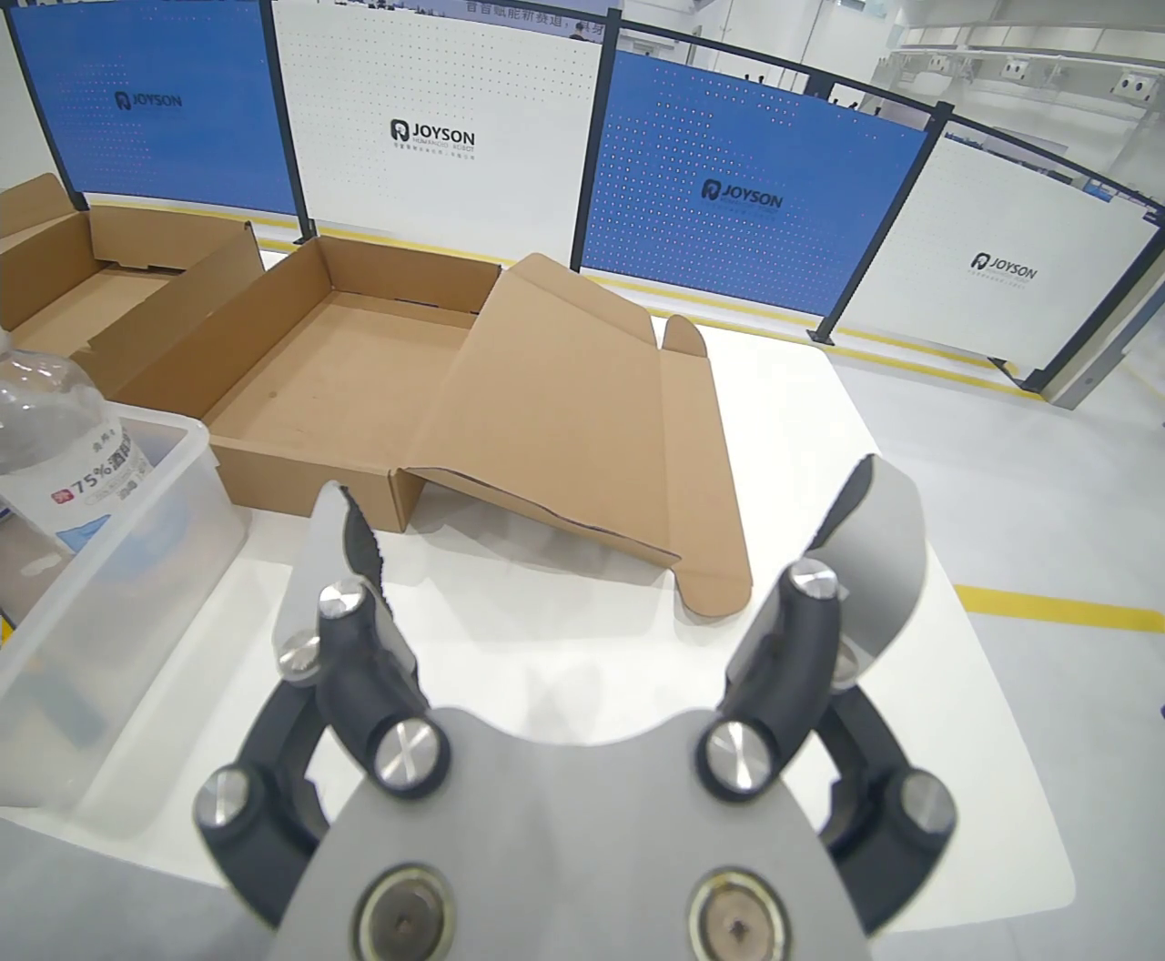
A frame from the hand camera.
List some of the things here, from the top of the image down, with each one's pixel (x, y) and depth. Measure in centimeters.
- white partition panel: [409, 126]; 196.5 cm
- blue partition panel: [716, 183]; 203.3 cm
- white partition panel: [987, 254]; 206.8 cm
- open brown cardboard box: [532, 389]; 36.2 cm

